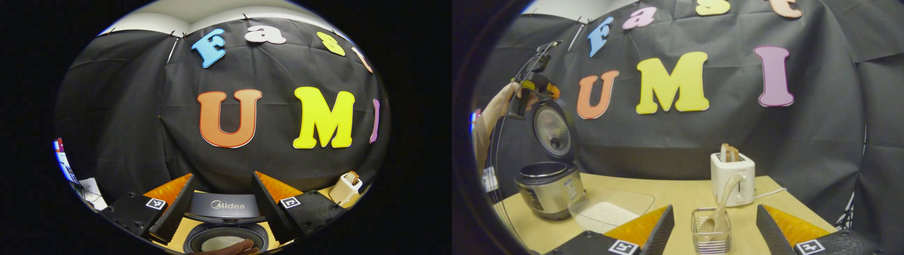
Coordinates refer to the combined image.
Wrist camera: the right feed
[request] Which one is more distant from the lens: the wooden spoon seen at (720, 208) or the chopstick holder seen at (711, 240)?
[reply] Of the wooden spoon seen at (720, 208) and the chopstick holder seen at (711, 240), the more remote from the camera is the wooden spoon.
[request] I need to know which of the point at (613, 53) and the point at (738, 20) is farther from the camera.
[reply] Depth comparison of the point at (613, 53) and the point at (738, 20): the farther is the point at (613, 53).
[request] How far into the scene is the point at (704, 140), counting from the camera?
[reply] The depth of the point at (704, 140) is 706 millimetres.
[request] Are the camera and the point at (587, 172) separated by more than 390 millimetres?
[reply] yes
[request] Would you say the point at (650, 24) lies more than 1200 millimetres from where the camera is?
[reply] no
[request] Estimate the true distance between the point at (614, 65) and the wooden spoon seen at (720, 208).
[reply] A straight line from the point at (614, 65) to the wooden spoon seen at (720, 208) would be 1000 millimetres long.
